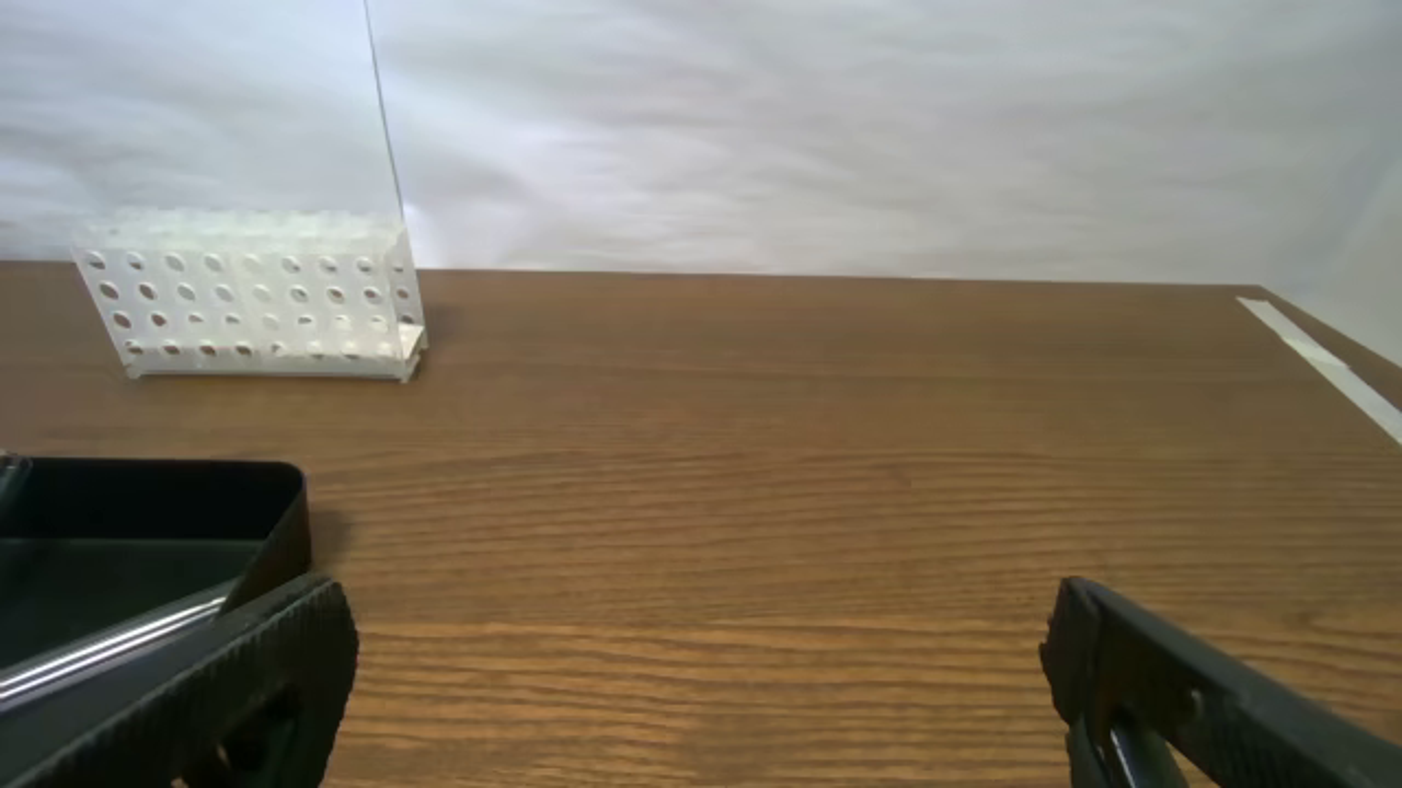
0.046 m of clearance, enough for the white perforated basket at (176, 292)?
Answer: No
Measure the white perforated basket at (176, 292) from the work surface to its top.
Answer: It stands 0.093 m high.
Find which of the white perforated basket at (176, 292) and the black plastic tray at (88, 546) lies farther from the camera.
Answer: The white perforated basket is more distant.
